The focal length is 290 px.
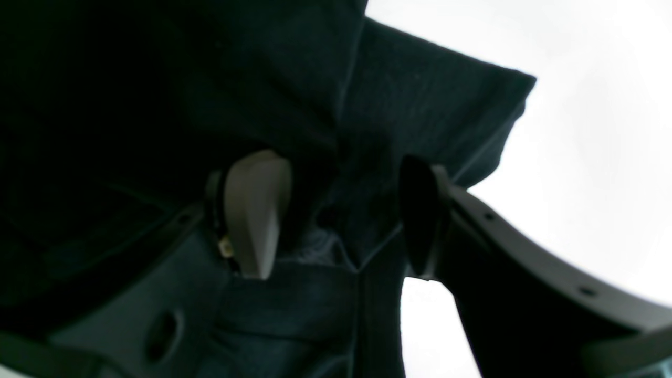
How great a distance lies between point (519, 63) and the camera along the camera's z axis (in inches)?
6.45

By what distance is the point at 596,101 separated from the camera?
172 mm

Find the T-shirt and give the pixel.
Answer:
[399, 105]

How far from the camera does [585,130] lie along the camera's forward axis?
6.92 inches
